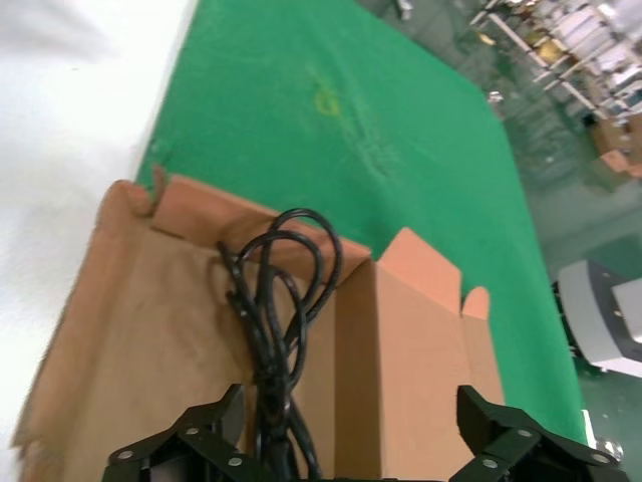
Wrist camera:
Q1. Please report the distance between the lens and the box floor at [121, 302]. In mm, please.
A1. 259

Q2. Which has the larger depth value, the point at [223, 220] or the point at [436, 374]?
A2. point at [436, 374]

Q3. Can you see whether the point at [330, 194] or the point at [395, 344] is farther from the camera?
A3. point at [330, 194]

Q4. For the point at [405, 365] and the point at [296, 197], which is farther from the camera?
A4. point at [296, 197]

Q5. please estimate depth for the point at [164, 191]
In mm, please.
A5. 267

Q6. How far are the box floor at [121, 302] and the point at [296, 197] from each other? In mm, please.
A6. 189

